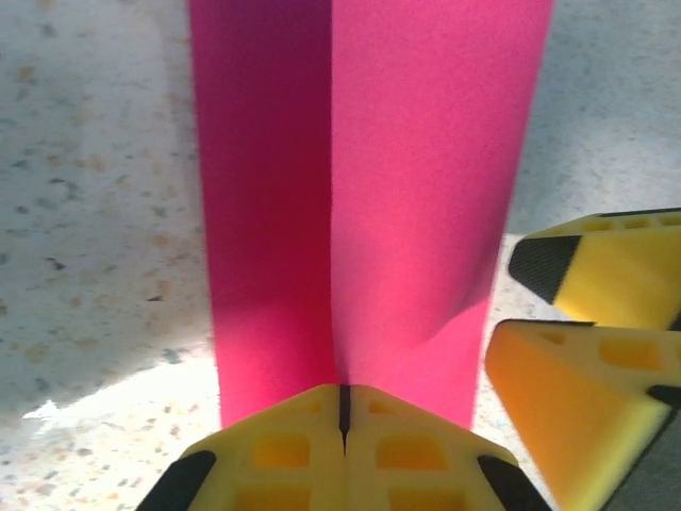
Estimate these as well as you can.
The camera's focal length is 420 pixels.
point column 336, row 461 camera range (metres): 0.061
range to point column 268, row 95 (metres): 0.093
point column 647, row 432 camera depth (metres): 0.072
